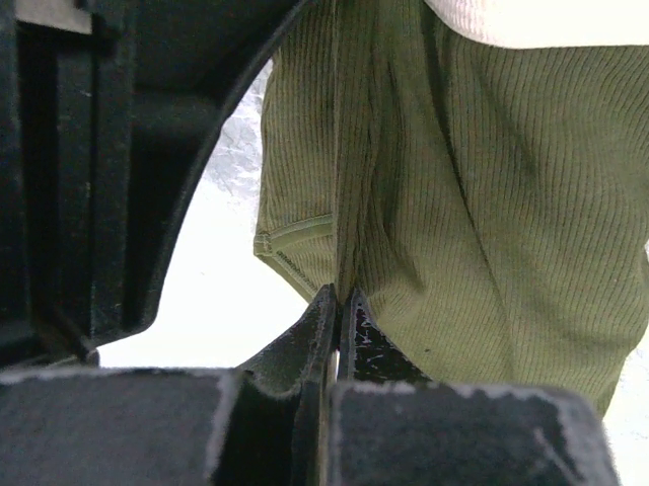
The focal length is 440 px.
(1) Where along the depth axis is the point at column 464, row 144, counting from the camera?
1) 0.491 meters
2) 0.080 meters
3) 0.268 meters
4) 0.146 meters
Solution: 4
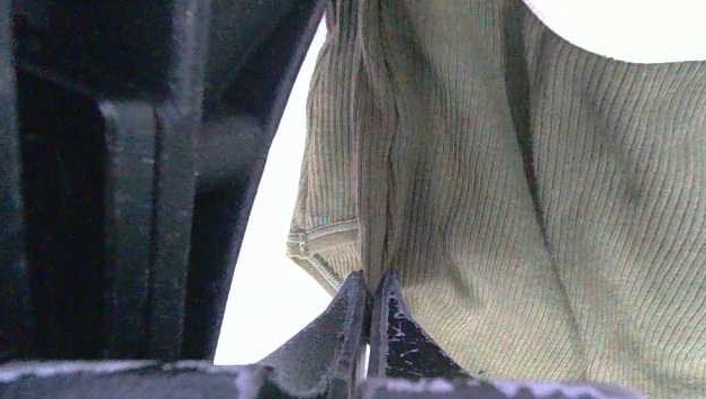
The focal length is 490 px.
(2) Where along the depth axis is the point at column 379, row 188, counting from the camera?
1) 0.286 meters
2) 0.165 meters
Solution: 2
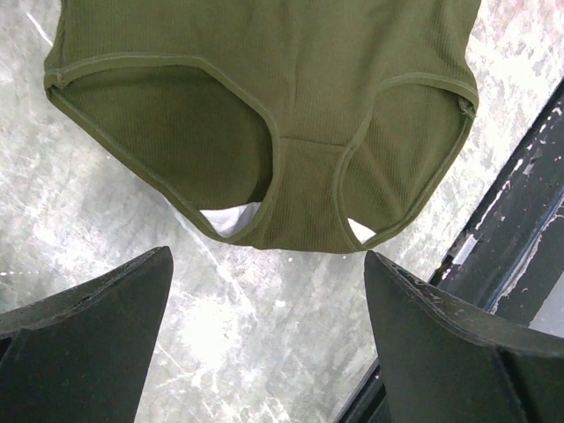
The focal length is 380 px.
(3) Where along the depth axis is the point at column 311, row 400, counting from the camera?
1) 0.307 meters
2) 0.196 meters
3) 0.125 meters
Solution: 1
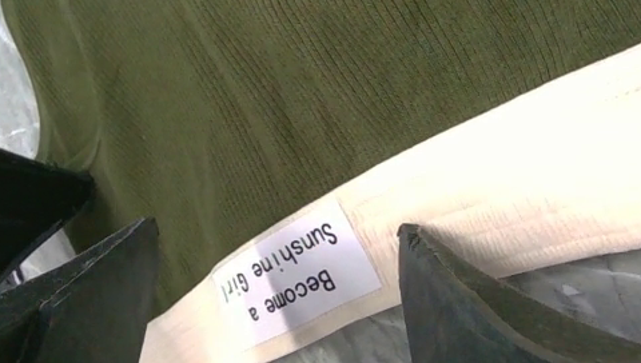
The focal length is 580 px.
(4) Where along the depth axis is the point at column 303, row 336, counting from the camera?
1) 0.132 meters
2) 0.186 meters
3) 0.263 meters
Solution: 2
